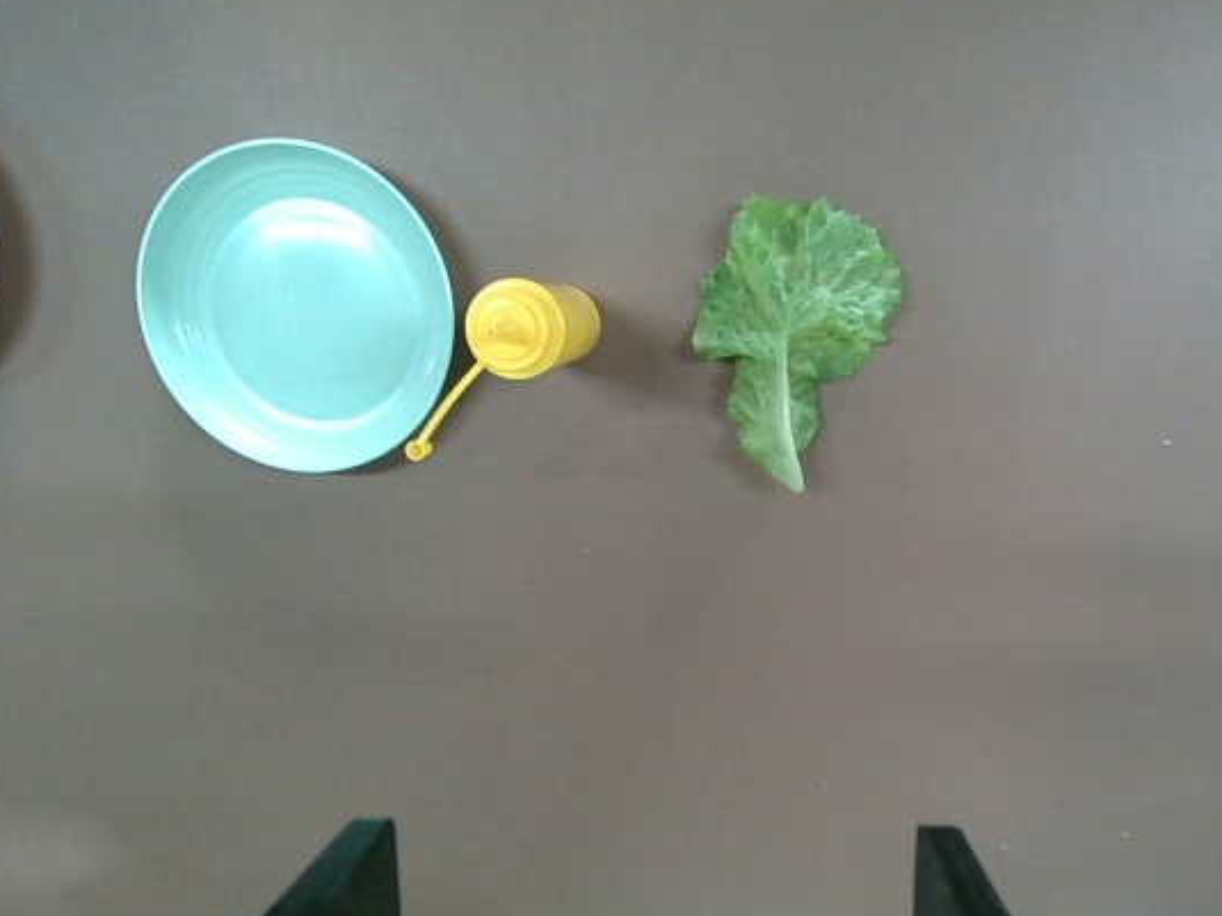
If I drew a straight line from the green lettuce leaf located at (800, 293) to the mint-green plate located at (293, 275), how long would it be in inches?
12.6
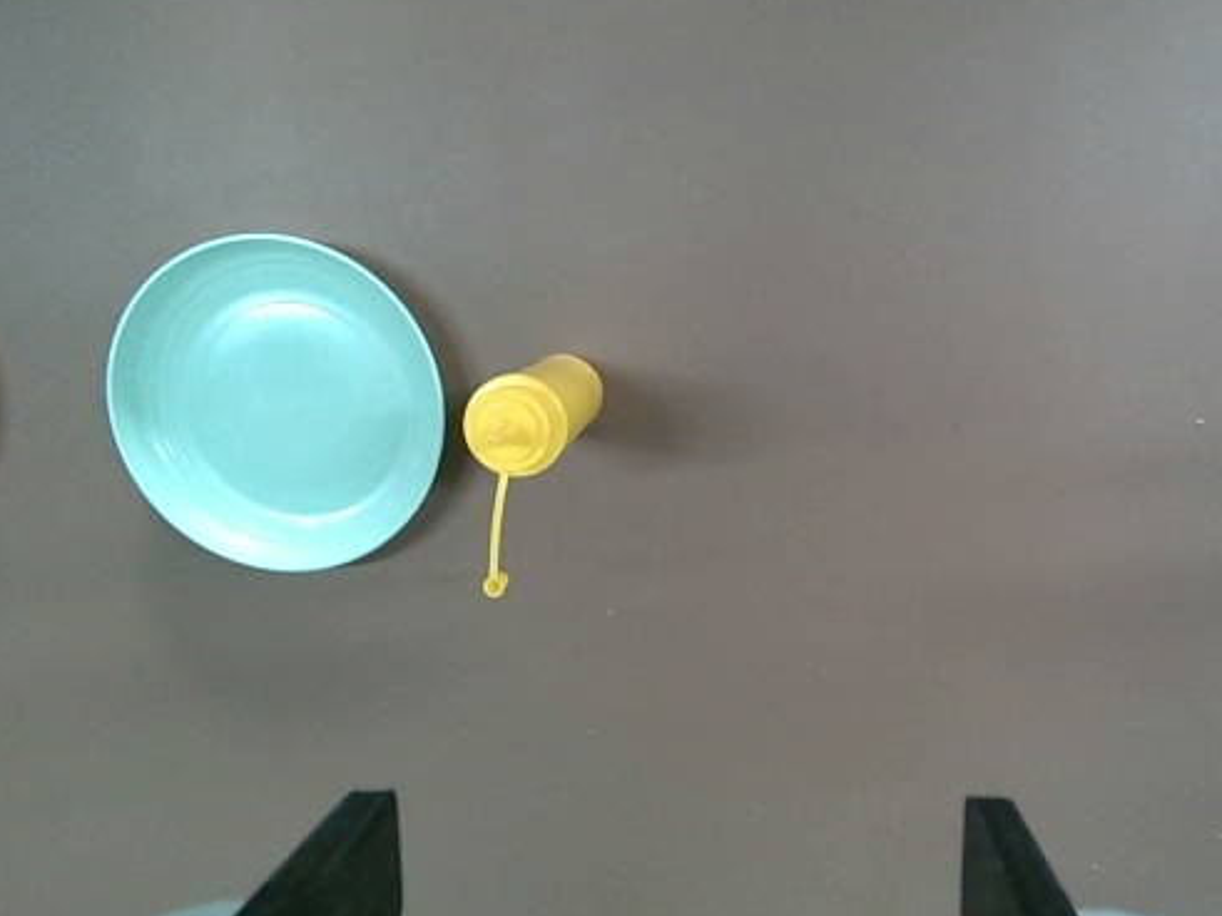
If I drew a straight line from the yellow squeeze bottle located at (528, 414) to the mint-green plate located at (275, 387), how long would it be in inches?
9.4
